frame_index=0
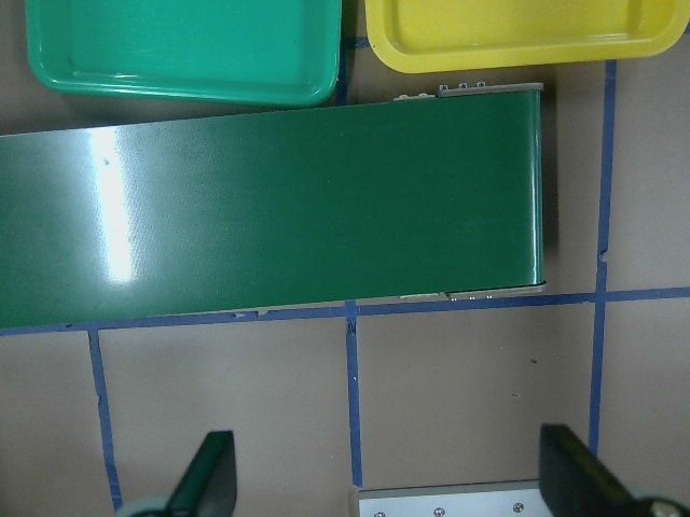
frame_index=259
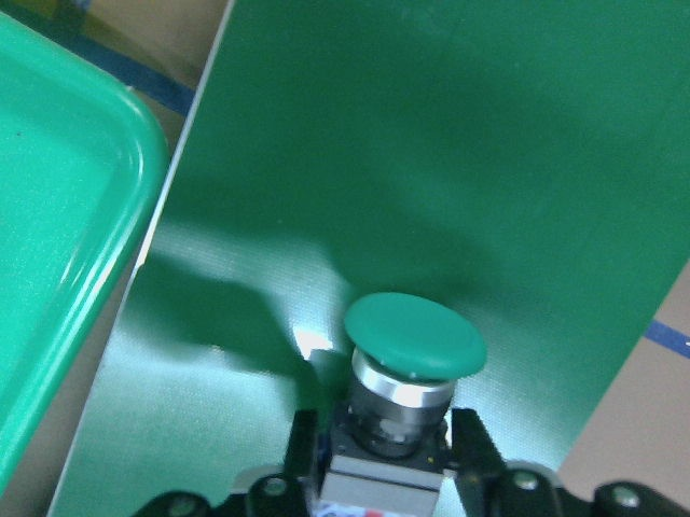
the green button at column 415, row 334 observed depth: 131 mm
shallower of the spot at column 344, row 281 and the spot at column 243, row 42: the spot at column 243, row 42
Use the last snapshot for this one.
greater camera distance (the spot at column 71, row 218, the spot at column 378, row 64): the spot at column 71, row 218
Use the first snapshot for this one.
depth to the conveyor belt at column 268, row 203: 383 mm
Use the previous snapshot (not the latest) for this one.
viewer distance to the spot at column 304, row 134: 375 mm
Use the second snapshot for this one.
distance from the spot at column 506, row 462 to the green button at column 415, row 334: 37 mm
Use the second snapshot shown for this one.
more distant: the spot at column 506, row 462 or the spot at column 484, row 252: the spot at column 484, row 252
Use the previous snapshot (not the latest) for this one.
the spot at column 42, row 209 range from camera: 381 mm
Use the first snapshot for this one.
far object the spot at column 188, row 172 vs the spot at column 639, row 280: the spot at column 639, row 280
